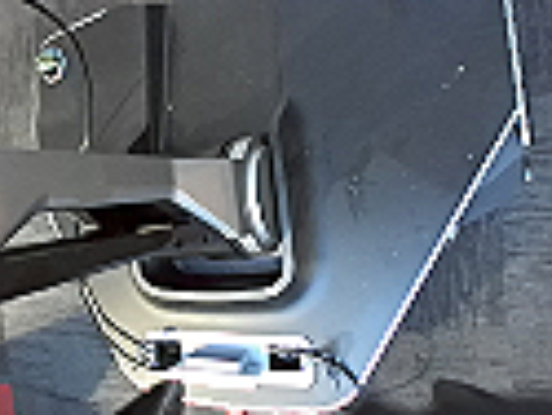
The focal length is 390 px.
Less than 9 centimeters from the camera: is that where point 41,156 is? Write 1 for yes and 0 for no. 0
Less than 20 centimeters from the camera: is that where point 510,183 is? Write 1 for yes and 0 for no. 0
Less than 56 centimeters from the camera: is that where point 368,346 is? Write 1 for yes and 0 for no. 1
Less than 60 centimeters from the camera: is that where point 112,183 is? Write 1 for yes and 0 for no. 1
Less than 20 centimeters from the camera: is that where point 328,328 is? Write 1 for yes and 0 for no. 0
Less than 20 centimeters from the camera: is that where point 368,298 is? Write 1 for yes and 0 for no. 0
